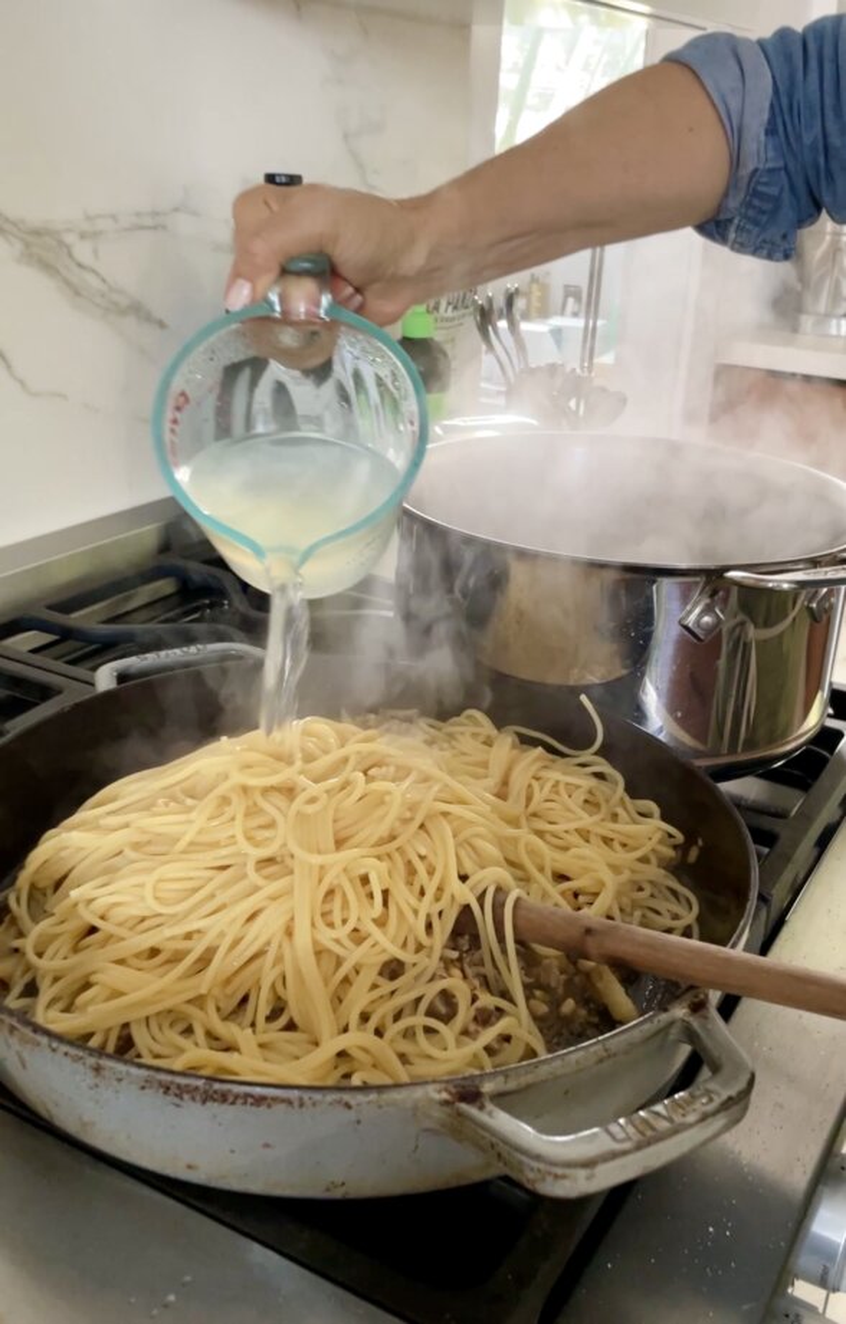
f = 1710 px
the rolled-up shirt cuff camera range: 0.861 m
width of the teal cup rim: 0.116 m
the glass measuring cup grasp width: 0.119 m
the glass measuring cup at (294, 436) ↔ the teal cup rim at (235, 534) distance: 0.085 m
